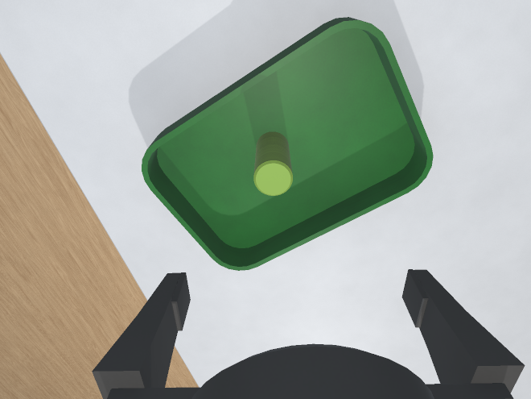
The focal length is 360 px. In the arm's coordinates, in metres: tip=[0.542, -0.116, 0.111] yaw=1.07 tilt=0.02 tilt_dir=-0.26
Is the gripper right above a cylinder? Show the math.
Cylinder: pixel (273, 164)
Where the gripper would land: (284, 159)
Error right in the picture: about -0.009 m
Error up in the picture: about 0.021 m
Picture right, in the arm's axes = (cos(yaw), sin(yaw)) = (cos(1.07), sin(1.07)) = (0.480, 0.877)
Picture up, in the arm's axes = (-sin(yaw), cos(yaw)) = (-0.877, 0.480)
Move = error right * picture right + error up * picture up = -0.009 * (0.480, 0.877) + 0.021 * (-0.877, 0.480) = (-0.023, 0.002) m
Goal = tip + move = (0.542, -0.116) + (-0.023, 0.002) = (0.519, -0.114) m
Distance to move = sqrt((-0.023)^2 + 0.002^2) = 0.023 m
Lined up (within 0.02 m)? 0.023 >= 0.02, so no
